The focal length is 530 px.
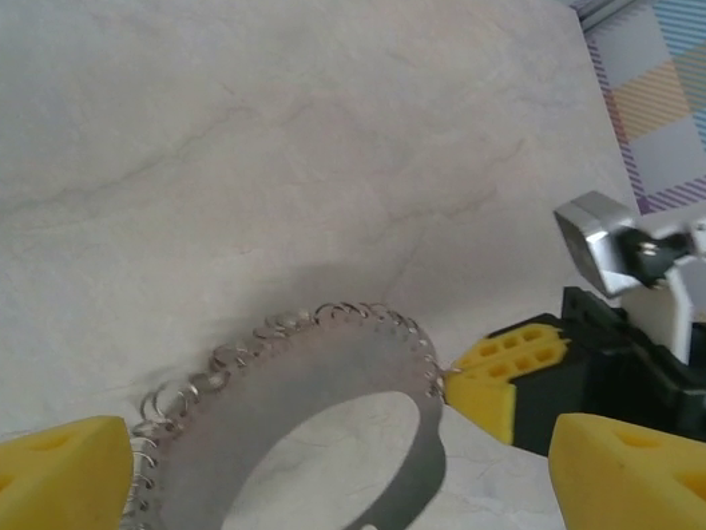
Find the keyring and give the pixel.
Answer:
[297, 376]

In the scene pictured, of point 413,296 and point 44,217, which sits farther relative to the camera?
point 413,296

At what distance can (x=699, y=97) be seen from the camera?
28.24 inches

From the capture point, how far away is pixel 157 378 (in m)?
0.278

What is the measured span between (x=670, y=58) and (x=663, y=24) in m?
0.052

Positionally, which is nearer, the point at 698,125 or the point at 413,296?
the point at 413,296

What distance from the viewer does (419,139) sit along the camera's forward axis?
1.525 feet

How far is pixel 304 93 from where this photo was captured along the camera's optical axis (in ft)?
1.299

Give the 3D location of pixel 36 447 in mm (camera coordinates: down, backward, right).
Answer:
(27, -78, -47)

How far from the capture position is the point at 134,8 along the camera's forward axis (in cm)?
32.5

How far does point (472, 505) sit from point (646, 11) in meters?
0.749

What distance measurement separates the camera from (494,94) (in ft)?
1.849

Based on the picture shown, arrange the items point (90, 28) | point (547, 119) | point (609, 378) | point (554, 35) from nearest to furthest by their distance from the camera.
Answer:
point (609, 378) → point (90, 28) → point (547, 119) → point (554, 35)

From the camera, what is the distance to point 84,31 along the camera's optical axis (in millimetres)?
301

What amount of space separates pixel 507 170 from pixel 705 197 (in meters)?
0.365

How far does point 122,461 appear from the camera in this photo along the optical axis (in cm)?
9.1

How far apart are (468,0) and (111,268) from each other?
0.505 m

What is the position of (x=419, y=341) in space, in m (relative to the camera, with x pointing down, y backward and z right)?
(0.039, -0.270, 0.033)
